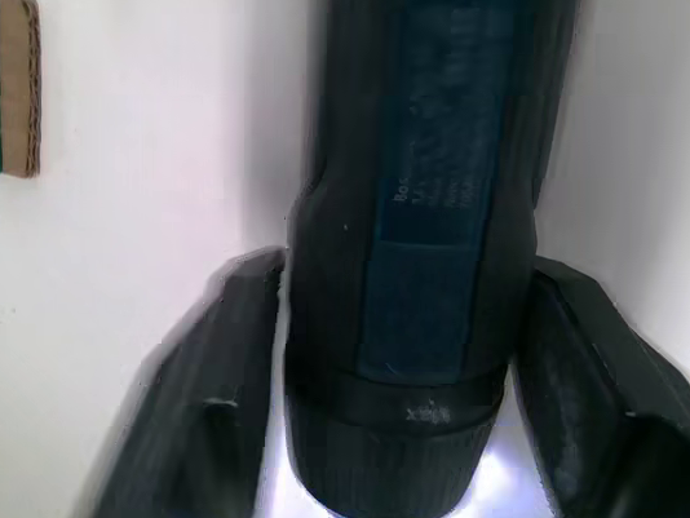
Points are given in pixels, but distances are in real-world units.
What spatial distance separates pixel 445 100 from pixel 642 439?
0.155ft

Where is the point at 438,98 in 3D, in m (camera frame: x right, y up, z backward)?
(0.012, 0.020, -0.064)

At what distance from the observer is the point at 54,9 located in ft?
0.370

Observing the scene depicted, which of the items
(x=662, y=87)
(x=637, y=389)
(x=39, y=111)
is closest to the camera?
(x=637, y=389)

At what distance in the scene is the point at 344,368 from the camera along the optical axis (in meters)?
0.079

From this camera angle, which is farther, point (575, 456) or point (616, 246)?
point (616, 246)

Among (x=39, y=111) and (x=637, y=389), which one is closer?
(x=637, y=389)

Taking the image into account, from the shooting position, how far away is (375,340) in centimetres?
7.5

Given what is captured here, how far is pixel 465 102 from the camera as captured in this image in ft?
0.209

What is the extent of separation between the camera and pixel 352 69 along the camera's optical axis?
0.221ft

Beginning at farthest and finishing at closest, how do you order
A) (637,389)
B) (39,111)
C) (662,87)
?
(39,111)
(662,87)
(637,389)

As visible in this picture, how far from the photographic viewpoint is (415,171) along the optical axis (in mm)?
66

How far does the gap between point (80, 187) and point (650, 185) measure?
0.124 metres

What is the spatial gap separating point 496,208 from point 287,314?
0.130 ft

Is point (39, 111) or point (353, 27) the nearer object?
point (353, 27)

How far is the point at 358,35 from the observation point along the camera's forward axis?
6.6cm

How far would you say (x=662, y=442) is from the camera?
61 millimetres

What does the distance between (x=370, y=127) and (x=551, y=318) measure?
38mm

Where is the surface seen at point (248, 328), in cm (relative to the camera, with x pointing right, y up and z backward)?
(-1.4, -1.0, -7.4)

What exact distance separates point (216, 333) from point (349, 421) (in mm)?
26

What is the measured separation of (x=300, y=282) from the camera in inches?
3.20

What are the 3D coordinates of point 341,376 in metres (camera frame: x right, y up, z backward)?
(-0.001, -0.018, -0.080)
